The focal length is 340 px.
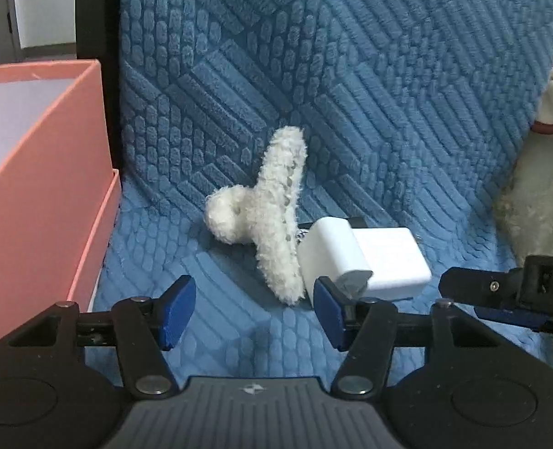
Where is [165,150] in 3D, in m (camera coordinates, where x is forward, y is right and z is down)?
(0.221, -0.074, -0.050)

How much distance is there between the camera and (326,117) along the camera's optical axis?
0.22 meters

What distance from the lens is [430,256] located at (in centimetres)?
26.0

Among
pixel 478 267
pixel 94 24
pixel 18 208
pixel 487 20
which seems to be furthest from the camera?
pixel 478 267

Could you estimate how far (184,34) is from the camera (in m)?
0.18

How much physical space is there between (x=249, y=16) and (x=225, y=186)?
0.12 m

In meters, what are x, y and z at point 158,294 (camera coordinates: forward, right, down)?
(0.199, -0.070, 0.043)

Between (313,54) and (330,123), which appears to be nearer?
(313,54)

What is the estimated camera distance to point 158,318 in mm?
98

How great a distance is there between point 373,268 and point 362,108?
10.7 centimetres

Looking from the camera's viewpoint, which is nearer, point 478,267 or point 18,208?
point 18,208

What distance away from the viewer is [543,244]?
0.26 metres

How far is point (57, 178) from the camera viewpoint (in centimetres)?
14.1

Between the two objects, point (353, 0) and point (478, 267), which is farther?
point (478, 267)

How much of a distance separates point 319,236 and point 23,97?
0.22 meters

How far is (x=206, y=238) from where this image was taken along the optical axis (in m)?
0.23

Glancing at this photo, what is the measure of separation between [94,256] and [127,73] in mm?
119

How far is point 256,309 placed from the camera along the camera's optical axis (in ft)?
0.68

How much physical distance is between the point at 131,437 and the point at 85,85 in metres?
0.18

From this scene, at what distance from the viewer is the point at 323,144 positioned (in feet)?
0.76

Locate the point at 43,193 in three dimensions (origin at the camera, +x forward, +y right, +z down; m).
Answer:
(0.129, -0.103, -0.012)

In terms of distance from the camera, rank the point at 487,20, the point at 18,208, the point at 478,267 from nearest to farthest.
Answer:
the point at 18,208 → the point at 487,20 → the point at 478,267

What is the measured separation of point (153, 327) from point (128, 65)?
17.1 centimetres
